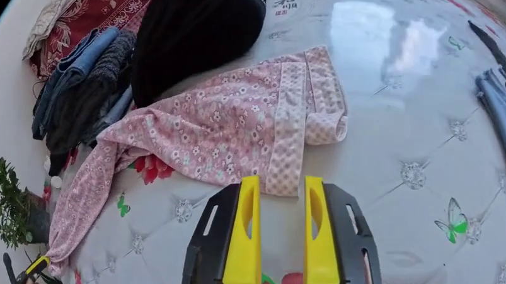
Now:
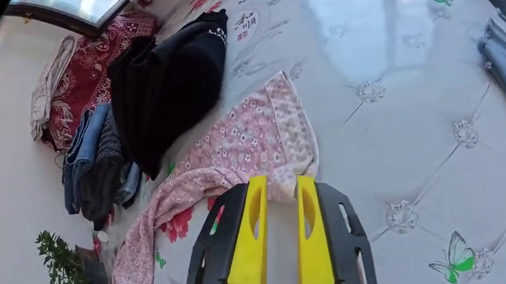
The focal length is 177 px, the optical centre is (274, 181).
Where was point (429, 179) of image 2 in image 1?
[432, 152]
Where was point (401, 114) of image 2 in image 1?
[414, 103]
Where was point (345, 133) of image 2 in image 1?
[370, 103]
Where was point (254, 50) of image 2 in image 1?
[292, 26]
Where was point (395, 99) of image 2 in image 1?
[410, 93]
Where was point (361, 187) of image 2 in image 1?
[381, 145]
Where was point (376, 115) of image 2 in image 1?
[395, 98]
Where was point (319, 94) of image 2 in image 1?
[351, 71]
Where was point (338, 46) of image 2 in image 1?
[370, 46]
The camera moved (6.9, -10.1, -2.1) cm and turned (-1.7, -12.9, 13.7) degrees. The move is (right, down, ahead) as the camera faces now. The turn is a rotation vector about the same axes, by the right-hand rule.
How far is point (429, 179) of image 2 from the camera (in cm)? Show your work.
Same point in image 1: (432, 152)
Lens distortion: too large to triangulate
Depth by eye ~ 15.6 cm
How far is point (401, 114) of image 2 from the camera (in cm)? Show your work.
Same point in image 1: (414, 103)
Lens distortion: too large to triangulate
Depth by eye ~ 17.9 cm
